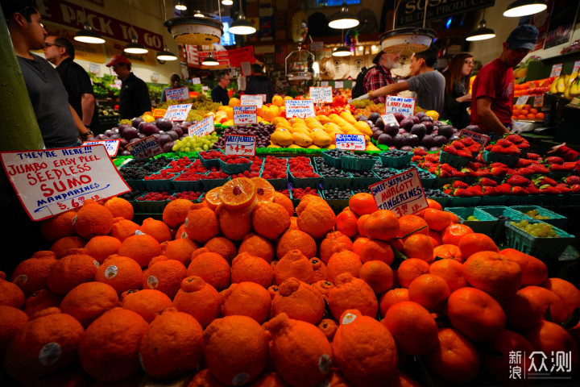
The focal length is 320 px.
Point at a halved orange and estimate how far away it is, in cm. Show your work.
Location: (238, 193)
Endpoints: (220, 198), (255, 188)
Size in the image = √((255 − 220)² + (198 − 188)²) = 36 px
Actual size ≈ 8.0 cm
Distance from the camera = focal length × actual size / size in the image = 320 × 8.0 / 36 = 71.1 cm
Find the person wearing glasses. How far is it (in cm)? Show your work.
Location: (72, 79)
Endpoints: (51, 35), (97, 130)
Size in the image = √((97 − 51)² + (130 − 35)²) = 106 px
Actual size ≈ 64.5 cm
Distance from the camera = focal length × actual size / size in the image = 320 × 64.5 / 106 = 194.7 cm
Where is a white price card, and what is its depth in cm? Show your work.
Location: (400, 193)
Endpoints: (370, 192), (424, 194)
Size in the image = √((424 − 370)² + (194 − 192)²) = 54 px
Actual size ≈ 12.3 cm
Distance from the camera = focal length × actual size / size in the image = 320 × 12.3 / 54 = 72.9 cm
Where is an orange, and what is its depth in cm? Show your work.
Location: (43, 346)
Endpoints: (8, 374), (75, 319)
Size in the image = √((75 − 8)² + (374 − 319)²) = 87 px
Actual size ≈ 12.0 cm
Distance from the camera = focal length × actual size / size in the image = 320 × 12.0 / 87 = 44.1 cm
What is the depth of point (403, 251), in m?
0.635
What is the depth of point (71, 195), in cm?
72.3
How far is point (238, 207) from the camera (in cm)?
65.8
